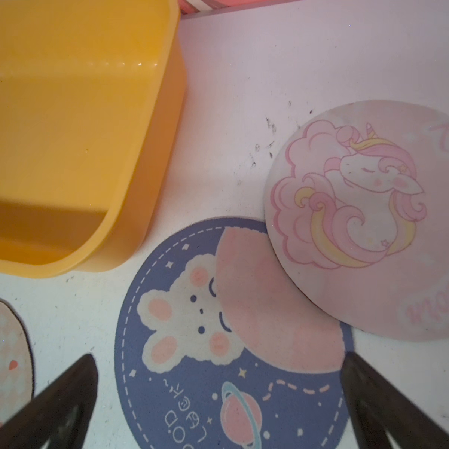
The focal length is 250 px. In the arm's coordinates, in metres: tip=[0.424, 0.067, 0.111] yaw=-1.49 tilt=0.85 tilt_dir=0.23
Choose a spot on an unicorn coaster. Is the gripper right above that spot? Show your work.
Unicorn coaster: pixel (399, 219)
Where the gripper would land: (246, 350)
Gap right in the image: about 0.119 m
Gap up in the image: about 0.088 m
Image right, in the arm's axes = (cos(yaw), sin(yaw)) = (cos(-1.49), sin(-1.49)) = (0.081, -0.997)
Image up, in the arm's axes = (-sin(yaw), cos(yaw)) = (0.997, 0.081)
Move = gap right * image right + gap up * image up = 0.119 * (0.081, -0.997) + 0.088 * (0.997, 0.081) = (0.097, -0.112) m
Goal = tip + move = (0.424, 0.067) + (0.097, -0.112) = (0.521, -0.045) m
Distance to move = sqrt(0.097^2 + (-0.112)^2) = 0.148 m
Lined up (within 0.02 m)? 0.148 >= 0.02, so no
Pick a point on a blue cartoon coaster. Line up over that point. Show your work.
Blue cartoon coaster: pixel (229, 351)
Where the gripper would land: (246, 350)
Gap right in the image: about -0.013 m
Gap up in the image: about -0.001 m
Image right, in the arm's axes = (cos(yaw), sin(yaw)) = (cos(-1.49), sin(-1.49)) = (0.081, -0.997)
Image up, in the arm's axes = (-sin(yaw), cos(yaw)) = (0.997, 0.081)
Move = gap right * image right + gap up * image up = -0.013 * (0.081, -0.997) + (-0.001) * (0.997, 0.081) = (-0.002, 0.013) m
Goal = tip + move = (0.424, 0.067) + (-0.002, 0.013) = (0.422, 0.080) m
Distance to move = sqrt((-0.002)^2 + 0.013^2) = 0.013 m
Lined up already (within 0.02 m)? 0.013 < 0.02, so yes
